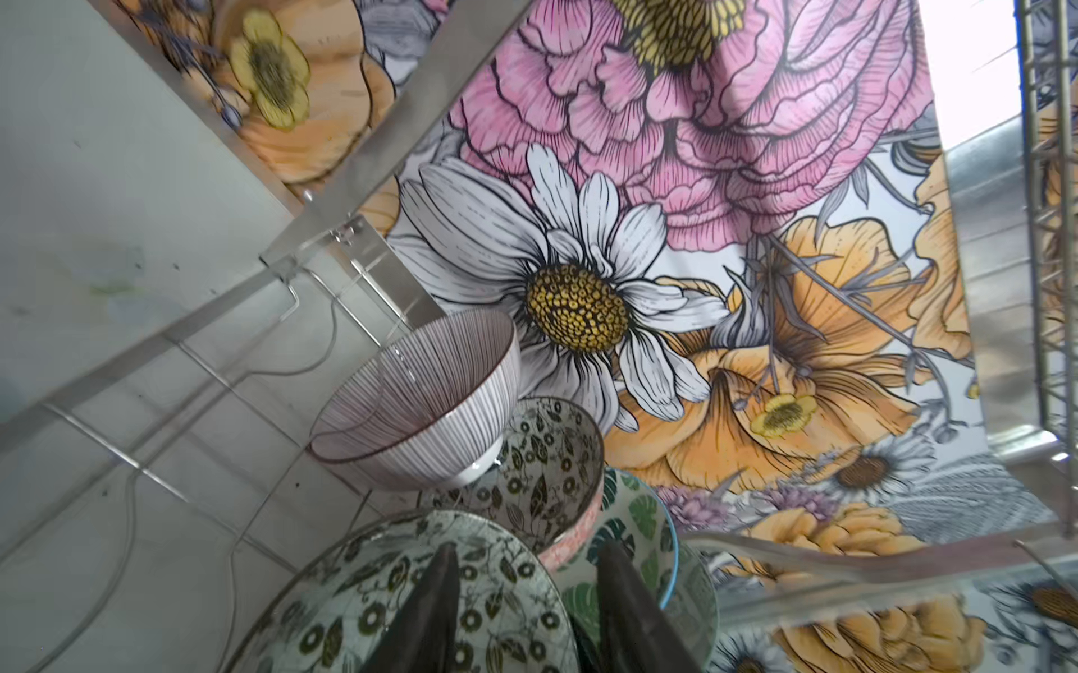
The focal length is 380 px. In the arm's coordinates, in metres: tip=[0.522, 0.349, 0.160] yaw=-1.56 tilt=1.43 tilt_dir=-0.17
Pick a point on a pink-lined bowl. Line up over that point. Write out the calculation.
Pink-lined bowl: at (420, 401)
Where the gripper would land: below the image
Error right in the image ≈ 0.019 m
Error up in the image ≈ 0.125 m
Image right, in the arm's axes = (cos(yaw), sin(yaw)) = (cos(-1.56), sin(-1.56)) = (0.011, -1.000)
Image up, in the arm's axes = (-sin(yaw), cos(yaw)) = (1.000, 0.011)
Move = error right × image right + error up × image up = 0.019 × (0.011, -1.000) + 0.125 × (1.000, 0.011) = (0.125, -0.018) m
Goal = tip + move = (0.522, 0.349) + (0.125, -0.018) = (0.647, 0.331) m
Length of the move = √(0.125² + (-0.018)²) = 0.126 m
Lined up before the move (within 0.02 m)? 0.126 ≥ 0.02, so no
